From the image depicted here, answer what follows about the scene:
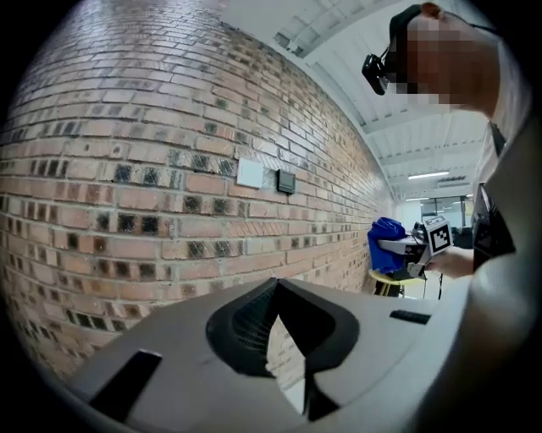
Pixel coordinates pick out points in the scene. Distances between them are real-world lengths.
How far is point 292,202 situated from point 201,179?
352mm

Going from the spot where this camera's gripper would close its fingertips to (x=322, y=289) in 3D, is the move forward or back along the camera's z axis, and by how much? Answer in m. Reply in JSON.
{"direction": "back", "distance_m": 0.024}

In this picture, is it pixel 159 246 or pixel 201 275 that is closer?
pixel 159 246

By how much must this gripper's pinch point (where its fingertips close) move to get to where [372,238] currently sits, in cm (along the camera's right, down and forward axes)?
(25.3, 0.4, 17.2)

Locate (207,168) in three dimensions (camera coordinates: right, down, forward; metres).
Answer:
(-0.188, -0.137, 0.334)

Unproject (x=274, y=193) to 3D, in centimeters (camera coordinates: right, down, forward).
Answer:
(1.0, -8.6, 47.6)

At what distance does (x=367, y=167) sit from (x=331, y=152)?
1.00m

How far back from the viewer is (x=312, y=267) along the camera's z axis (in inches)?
24.00

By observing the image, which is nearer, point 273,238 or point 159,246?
point 159,246

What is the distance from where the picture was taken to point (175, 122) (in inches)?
10.55

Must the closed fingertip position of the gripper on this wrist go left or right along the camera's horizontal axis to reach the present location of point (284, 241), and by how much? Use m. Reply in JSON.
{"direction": "right", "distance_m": 0.043}

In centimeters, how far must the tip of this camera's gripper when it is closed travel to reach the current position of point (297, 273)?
49.5

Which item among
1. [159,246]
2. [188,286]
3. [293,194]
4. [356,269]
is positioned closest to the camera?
[159,246]

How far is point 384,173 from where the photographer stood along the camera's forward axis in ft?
8.16

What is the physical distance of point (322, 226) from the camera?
26.01 inches

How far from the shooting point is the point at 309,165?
0.61 m

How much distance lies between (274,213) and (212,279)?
11.97 inches

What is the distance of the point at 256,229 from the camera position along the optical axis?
0.43m

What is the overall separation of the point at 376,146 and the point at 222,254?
330.4 cm

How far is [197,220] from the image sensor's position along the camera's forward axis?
12.62 inches

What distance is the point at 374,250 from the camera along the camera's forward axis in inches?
10.76

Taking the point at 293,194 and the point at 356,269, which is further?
the point at 356,269

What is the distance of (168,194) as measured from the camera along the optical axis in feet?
0.90

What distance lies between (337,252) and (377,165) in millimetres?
2212

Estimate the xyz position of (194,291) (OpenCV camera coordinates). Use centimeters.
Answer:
(-22.3, 21.7, 30.3)

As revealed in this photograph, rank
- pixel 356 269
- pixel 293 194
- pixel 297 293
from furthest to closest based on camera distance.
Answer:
pixel 356 269
pixel 293 194
pixel 297 293

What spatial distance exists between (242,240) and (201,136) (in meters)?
0.35
